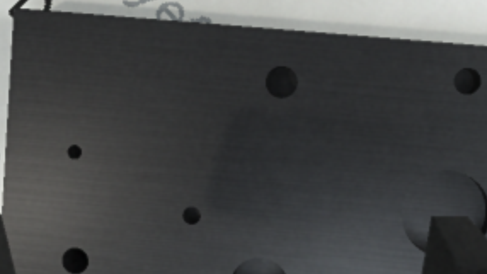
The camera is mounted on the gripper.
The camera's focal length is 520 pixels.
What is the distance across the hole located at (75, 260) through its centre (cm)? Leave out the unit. 0.9
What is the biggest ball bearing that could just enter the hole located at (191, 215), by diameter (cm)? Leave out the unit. 0.6
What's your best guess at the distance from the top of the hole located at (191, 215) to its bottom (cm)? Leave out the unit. 0.5
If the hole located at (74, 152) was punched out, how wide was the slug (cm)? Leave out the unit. 0.5
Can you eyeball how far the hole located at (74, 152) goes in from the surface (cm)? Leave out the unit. 0.5
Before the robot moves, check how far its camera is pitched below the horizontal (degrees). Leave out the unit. 81
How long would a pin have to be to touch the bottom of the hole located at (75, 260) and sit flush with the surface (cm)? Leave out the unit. 1.3
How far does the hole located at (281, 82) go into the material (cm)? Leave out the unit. 1.0
